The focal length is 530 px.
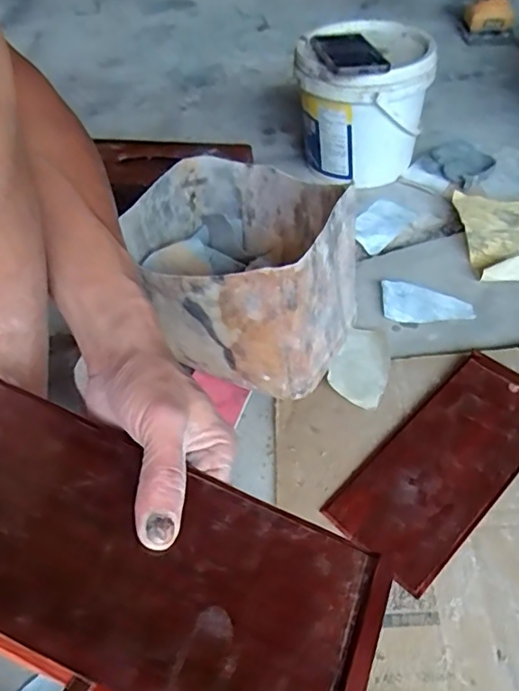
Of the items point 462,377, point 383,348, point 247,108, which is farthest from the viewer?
point 247,108

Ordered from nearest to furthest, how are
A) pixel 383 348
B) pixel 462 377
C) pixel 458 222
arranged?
pixel 462 377 → pixel 383 348 → pixel 458 222

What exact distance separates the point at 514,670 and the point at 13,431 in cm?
40.5

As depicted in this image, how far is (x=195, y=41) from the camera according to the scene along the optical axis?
4.219 ft

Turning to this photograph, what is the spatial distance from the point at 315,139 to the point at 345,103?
0.094 meters

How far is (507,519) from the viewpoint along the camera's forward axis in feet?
1.529

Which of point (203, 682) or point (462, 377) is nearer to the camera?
point (203, 682)

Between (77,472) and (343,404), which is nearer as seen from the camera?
(77,472)

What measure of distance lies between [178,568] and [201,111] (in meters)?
0.965

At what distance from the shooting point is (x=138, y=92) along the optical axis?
1140 mm

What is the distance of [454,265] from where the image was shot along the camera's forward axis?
0.709 m

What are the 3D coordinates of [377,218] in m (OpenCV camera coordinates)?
(0.178, -0.191, 0.786)

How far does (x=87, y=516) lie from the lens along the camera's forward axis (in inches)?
10.64

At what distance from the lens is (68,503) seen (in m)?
0.274

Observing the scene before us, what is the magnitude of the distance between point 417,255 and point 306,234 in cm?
20.1

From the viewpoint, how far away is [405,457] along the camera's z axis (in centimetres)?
50.8

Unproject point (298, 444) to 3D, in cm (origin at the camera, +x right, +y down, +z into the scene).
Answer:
(4.2, 10.4, 54.7)

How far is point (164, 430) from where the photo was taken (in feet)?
0.910

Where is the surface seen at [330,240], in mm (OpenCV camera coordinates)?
(65, -96, 476)

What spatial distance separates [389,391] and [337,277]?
147mm

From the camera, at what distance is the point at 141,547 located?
0.264m

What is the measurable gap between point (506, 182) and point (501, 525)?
0.577 meters

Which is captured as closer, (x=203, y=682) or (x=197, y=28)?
(x=203, y=682)
